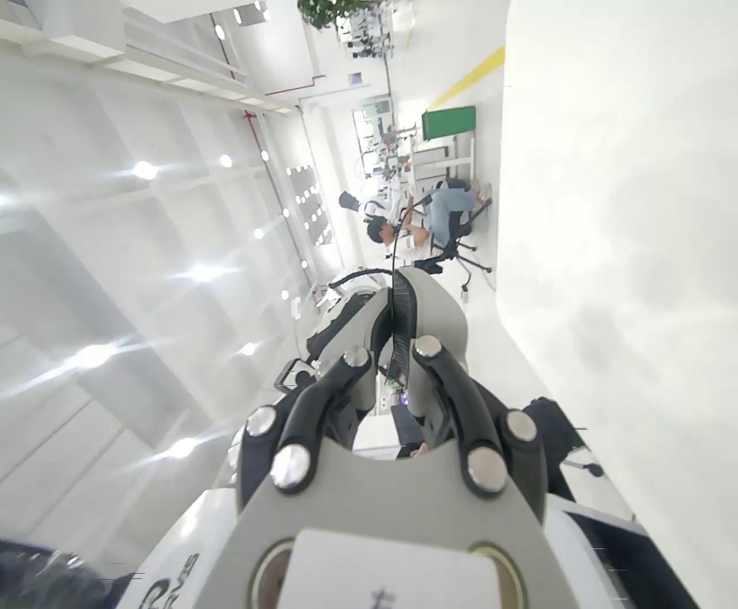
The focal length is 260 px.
Give me the depth of pixel 696,306.
1: 19.5cm
2: 36.9cm
3: 132.9cm
4: 70.1cm
1
Please give distance of pixel 258,361 from pixel 191,267.
1: 112.0cm
2: 207.1cm
2
Taking pixel 684,134 as the reference, how far behind it is pixel 283,73 in depth?
1: 328.4cm
2: 530.9cm
2
Could you check which is nearer to the camera, pixel 258,361 or pixel 191,267?
1: pixel 258,361
2: pixel 191,267
2
How much distance separates the camera from pixel 695,353?
1: 11.2cm
2: 35.5cm
3: 20.0cm
3
What's the as-the-crow-flies distance from pixel 695,353 to pixel 684,134?
1: 16.6cm
2: 7.7cm
1
the depth at pixel 686,542?
1: 40.9cm
2: 22.1cm
2
